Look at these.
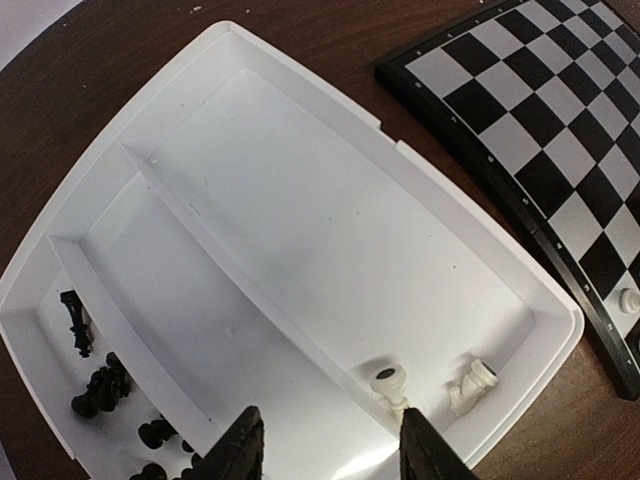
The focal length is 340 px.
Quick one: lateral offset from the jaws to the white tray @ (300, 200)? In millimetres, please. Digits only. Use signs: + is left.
19
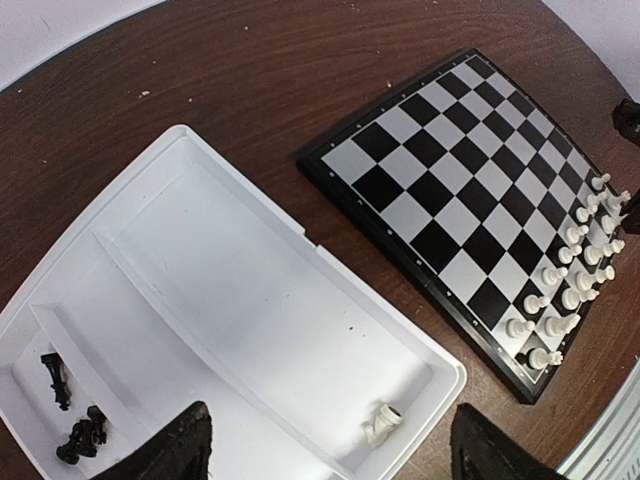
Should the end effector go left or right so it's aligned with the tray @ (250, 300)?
left
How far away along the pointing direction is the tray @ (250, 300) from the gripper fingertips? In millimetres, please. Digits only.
137
